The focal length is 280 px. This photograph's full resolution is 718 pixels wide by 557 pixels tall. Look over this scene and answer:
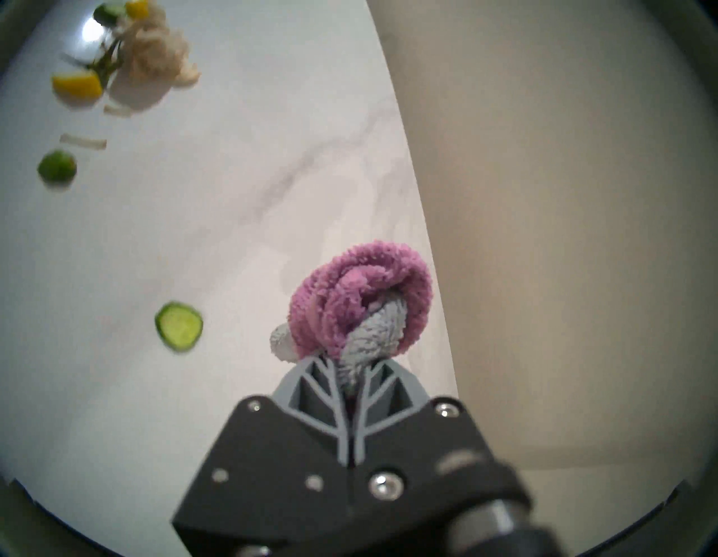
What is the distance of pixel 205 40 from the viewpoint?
0.20m

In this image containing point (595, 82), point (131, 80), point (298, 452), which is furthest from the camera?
point (595, 82)

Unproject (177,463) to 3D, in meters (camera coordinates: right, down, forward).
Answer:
(-0.109, 0.115, 0.143)

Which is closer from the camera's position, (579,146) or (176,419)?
(176,419)

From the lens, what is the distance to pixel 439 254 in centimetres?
91.2

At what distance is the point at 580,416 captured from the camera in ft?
2.53

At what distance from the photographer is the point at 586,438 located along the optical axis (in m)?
0.77

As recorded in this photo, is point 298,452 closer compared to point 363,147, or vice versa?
point 298,452

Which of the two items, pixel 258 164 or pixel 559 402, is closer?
pixel 258 164

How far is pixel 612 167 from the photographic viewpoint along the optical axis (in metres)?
0.62

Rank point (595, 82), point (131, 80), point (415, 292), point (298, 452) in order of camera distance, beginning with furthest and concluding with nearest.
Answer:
point (595, 82) > point (131, 80) > point (415, 292) > point (298, 452)

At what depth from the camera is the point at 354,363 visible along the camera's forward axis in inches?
3.65

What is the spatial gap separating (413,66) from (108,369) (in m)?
1.08

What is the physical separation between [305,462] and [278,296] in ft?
0.66

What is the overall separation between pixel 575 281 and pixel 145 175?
97.5 cm

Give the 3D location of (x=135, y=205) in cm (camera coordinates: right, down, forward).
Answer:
(-13.5, -4.3, 15.0)

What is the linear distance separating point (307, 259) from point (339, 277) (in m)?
0.19

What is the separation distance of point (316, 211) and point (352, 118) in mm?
232

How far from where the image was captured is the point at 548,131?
688mm

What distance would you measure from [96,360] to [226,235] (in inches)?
4.76

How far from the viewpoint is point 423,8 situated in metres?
0.77

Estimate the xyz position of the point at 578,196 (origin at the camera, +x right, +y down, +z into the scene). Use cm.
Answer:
(63.6, -22.3, 68.4)

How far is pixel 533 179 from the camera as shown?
736 mm
